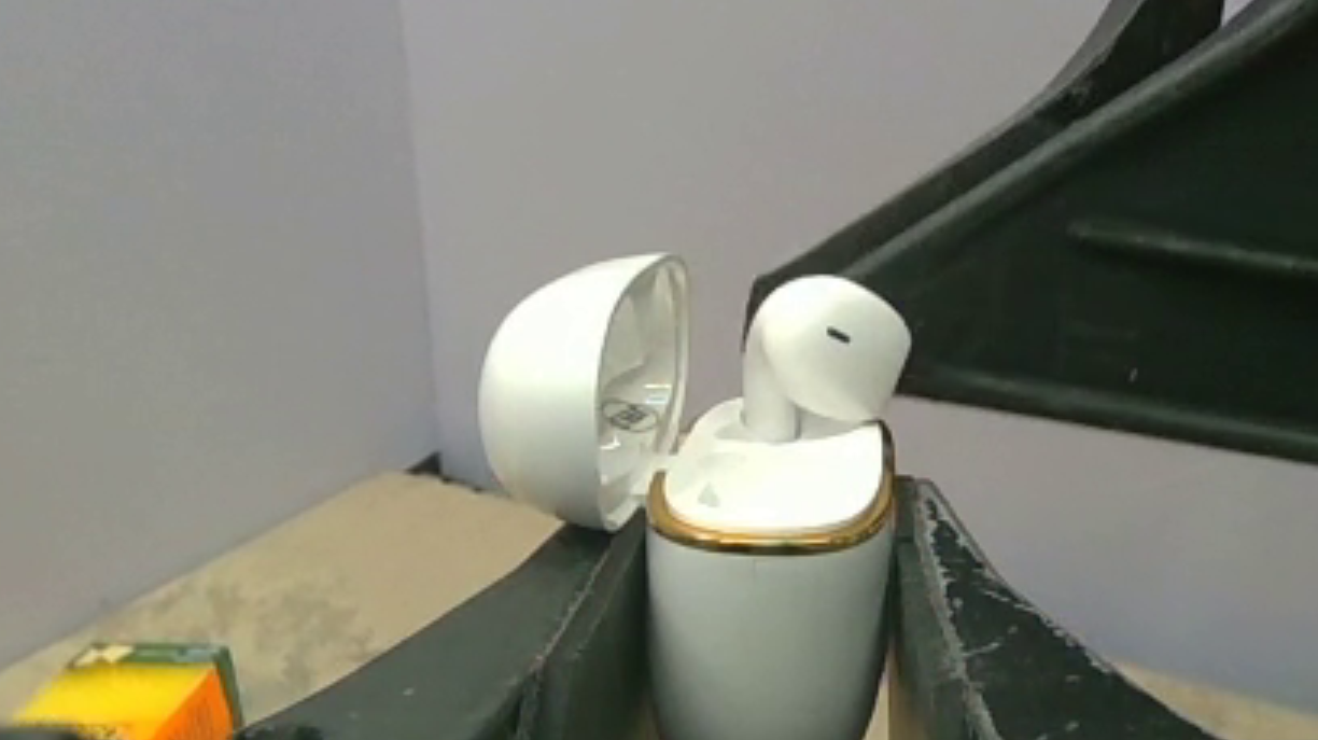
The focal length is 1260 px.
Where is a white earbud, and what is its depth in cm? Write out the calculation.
Pixel: (831, 347)
Endpoints: (744, 358), (906, 358)
Span in pixels = 906 - 744 = 162 px
Actual span ≈ 1.8 cm
Distance from the camera = focal length * actual span / span in pixels = 1260 * 1.8 / 162 = 14.0 cm
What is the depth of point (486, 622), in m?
0.10
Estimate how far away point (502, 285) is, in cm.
88.6
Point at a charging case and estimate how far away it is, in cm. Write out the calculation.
Pixel: (767, 534)
Endpoints: (580, 272), (864, 732)
Span in pixels = sqrt((864 - 580)^2 + (732 - 272)^2) = 541 px
Actual span ≈ 5.1 cm
Distance from the camera = focal length * actual span / span in pixels = 1260 * 5.1 / 541 = 11.9 cm
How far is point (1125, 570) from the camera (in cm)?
73.3
